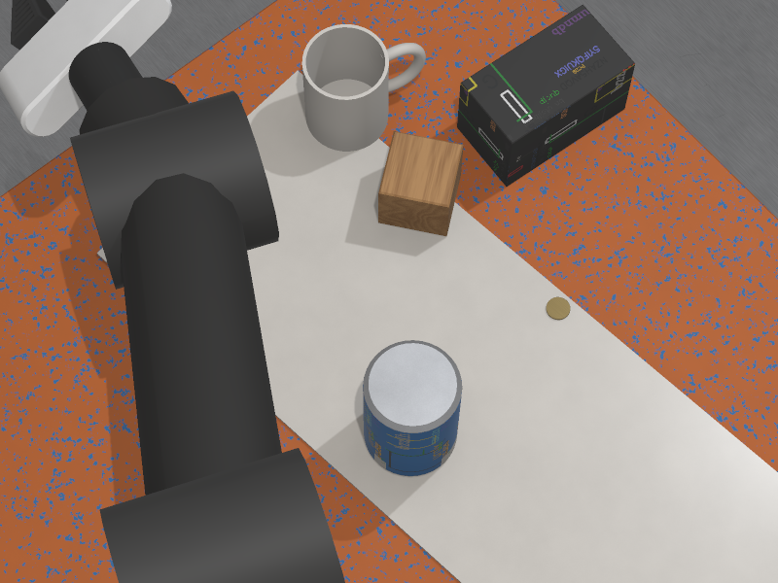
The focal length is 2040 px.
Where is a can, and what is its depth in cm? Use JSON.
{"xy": [411, 407], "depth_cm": 151.1}
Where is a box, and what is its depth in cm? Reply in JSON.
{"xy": [545, 94], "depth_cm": 165.4}
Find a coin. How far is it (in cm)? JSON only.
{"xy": [558, 308], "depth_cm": 166.1}
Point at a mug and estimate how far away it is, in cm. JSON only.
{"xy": [351, 74], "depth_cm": 173.3}
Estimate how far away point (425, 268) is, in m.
1.676
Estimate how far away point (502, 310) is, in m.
1.662
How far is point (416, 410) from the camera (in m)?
1.510
